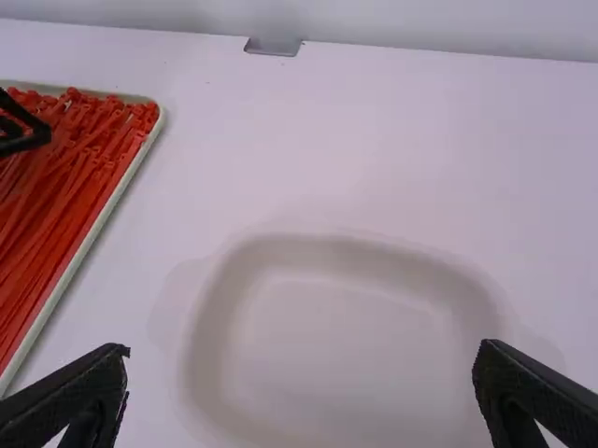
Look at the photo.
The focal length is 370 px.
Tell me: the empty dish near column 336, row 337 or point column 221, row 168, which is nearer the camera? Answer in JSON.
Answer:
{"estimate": "empty dish near column 336, row 337"}
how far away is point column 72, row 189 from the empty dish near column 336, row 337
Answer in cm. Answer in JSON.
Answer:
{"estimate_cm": 25.9}
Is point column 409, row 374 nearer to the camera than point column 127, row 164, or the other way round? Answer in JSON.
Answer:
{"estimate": "point column 409, row 374"}
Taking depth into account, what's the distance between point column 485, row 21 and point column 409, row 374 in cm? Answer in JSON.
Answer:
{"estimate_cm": 36.8}
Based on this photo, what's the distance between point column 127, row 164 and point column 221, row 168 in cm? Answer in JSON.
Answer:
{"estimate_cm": 8.4}
